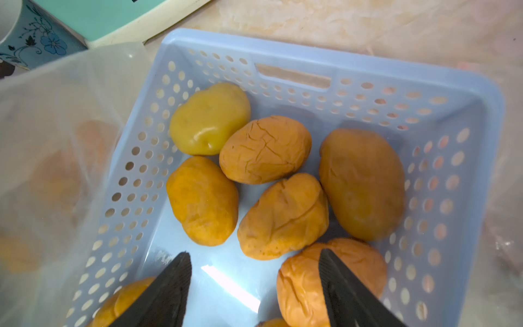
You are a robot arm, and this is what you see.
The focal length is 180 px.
Q1. i need the depth for the potatoes
A: 0.337 m
B: 0.035 m
C: 0.158 m
D: 0.074 m
A1. C: 0.158 m

Q2. Please, the length of one of the potatoes?
A: 0.162 m
B: 0.089 m
C: 0.296 m
A2. B: 0.089 m

